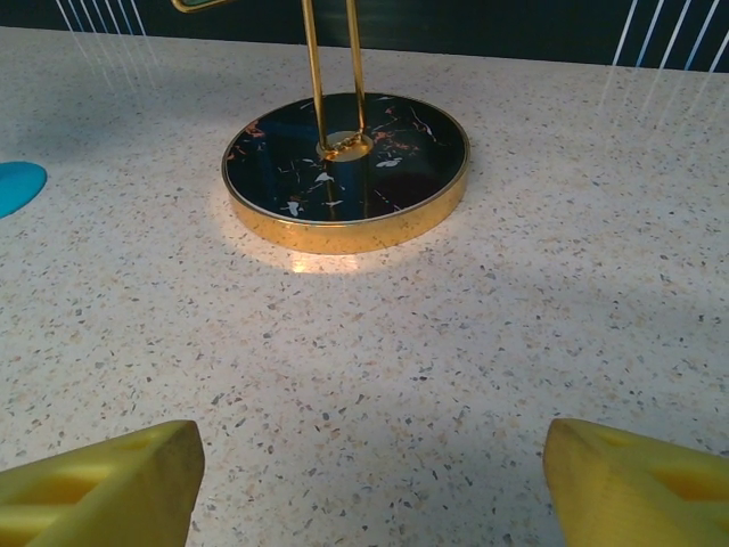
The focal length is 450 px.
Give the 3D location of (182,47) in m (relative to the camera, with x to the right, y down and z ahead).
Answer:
(-0.200, -0.251, 0.481)

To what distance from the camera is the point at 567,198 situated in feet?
0.867

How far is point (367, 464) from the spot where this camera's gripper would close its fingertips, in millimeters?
80

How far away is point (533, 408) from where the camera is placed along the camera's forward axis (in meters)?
0.176

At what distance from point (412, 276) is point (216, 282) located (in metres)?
0.103

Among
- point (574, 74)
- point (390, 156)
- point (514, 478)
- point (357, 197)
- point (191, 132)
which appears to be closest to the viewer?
point (514, 478)

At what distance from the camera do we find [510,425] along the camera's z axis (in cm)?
17.2

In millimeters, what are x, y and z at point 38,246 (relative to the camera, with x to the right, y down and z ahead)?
(-196, -19, 264)

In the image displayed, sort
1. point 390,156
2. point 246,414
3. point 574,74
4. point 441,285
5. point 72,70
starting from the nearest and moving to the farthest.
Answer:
point 246,414 < point 441,285 < point 390,156 < point 574,74 < point 72,70

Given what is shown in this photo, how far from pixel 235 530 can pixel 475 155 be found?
25.5 cm

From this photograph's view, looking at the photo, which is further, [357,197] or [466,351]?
[357,197]

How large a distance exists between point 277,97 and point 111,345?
0.844 feet

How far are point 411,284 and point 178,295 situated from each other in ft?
0.394

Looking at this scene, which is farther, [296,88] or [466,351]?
[296,88]

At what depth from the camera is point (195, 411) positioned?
7.24 inches

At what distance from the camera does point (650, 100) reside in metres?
0.339

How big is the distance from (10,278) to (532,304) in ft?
0.917

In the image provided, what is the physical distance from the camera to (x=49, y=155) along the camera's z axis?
0.337 metres

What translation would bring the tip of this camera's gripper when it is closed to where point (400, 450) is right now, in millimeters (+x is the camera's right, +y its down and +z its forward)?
(12, 31, 75)

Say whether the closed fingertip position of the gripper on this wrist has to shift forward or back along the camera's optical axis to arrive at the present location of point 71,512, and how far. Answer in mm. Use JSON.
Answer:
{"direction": "back", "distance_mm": 34}

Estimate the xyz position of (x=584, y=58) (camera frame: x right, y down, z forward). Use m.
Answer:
(0.196, -0.197, 0.396)

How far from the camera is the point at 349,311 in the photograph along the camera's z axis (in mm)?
215

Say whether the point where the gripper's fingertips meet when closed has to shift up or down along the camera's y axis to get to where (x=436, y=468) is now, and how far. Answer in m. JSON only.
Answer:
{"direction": "down", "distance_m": 0.035}

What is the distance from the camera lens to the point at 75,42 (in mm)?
515

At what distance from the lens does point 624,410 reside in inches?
6.80

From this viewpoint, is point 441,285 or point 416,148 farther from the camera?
point 416,148

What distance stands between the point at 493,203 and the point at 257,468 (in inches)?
7.54
